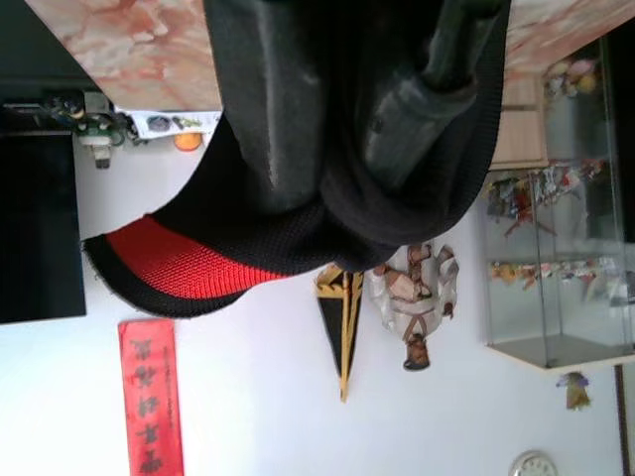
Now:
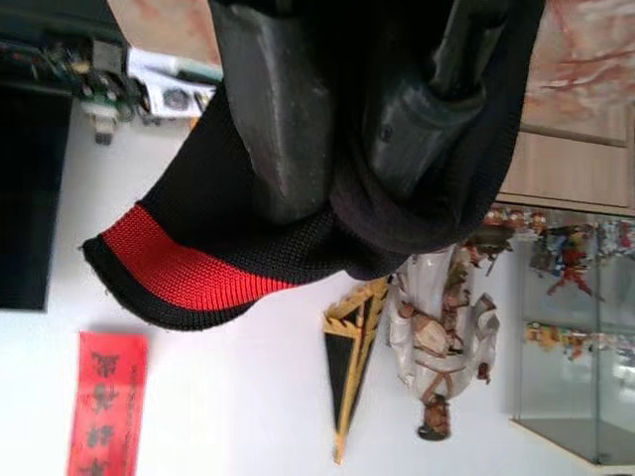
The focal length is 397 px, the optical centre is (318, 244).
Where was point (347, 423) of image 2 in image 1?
[348, 369]
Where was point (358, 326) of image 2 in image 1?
[344, 288]
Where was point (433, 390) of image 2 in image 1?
[410, 330]
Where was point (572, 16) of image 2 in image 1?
hidden
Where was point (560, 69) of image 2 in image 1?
hidden
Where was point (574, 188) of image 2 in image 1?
hidden
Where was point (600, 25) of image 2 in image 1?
hidden
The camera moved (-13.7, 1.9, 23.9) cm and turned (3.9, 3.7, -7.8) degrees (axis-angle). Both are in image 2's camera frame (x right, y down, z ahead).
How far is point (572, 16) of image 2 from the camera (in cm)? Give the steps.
Same point in image 1: hidden, so can't triangulate
Estimated depth ~ 44.2 cm
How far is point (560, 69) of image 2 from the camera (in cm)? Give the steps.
Same point in image 1: hidden, so can't triangulate
Estimated depth ~ 56.6 cm
